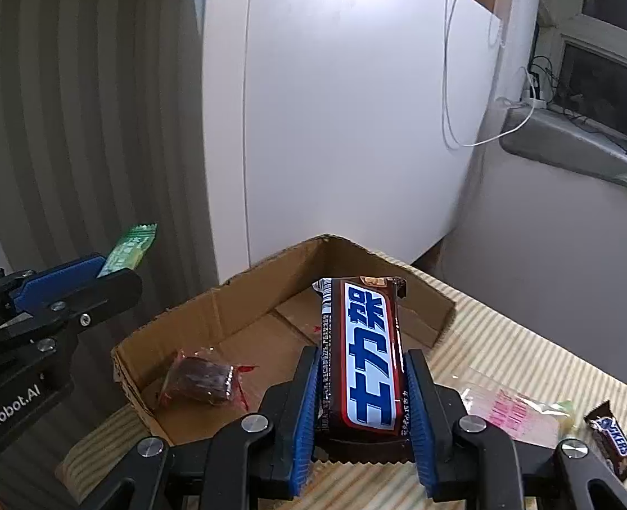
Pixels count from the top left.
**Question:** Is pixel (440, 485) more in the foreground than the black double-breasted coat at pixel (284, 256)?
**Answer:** Not in this picture.

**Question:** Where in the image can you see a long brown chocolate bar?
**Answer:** (365, 358)

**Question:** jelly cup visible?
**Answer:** Nope.

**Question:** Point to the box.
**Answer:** (222, 308)

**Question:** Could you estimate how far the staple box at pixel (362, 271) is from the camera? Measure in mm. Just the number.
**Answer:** Not in this picture.

